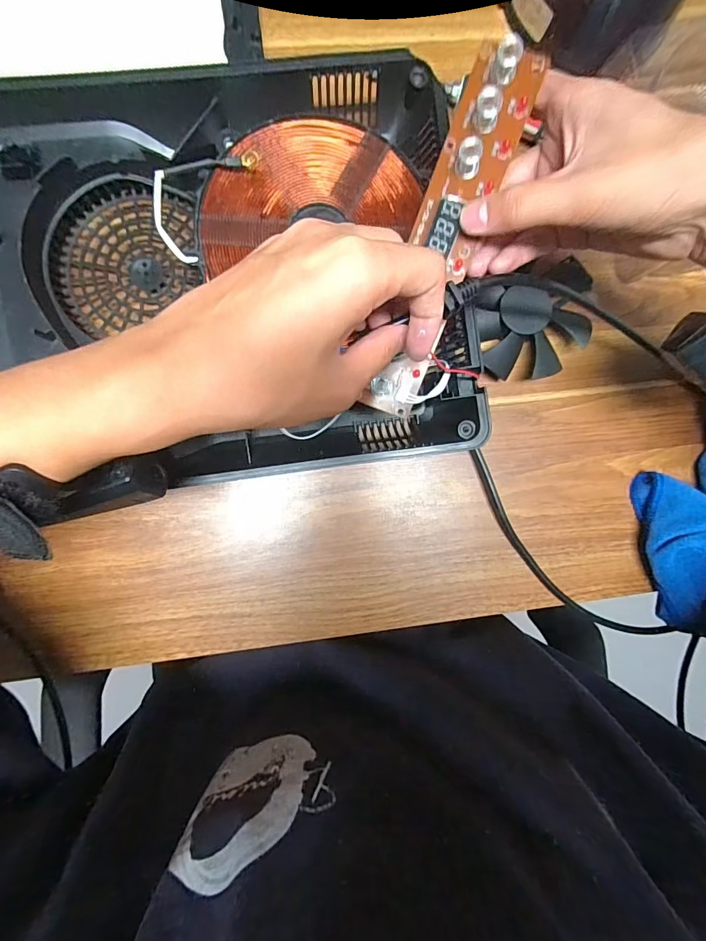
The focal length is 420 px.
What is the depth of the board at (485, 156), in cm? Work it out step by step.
Edge pixels: (520, 38), (435, 252)
Physical span ~ 12.9 cm
Span in the image = sqrt((520 - 435)**2 + (252 - 38)**2) = 230 px
Depth = focal length * physical span / span in the image = 420 * 12.9 / 230 = 23.6 cm
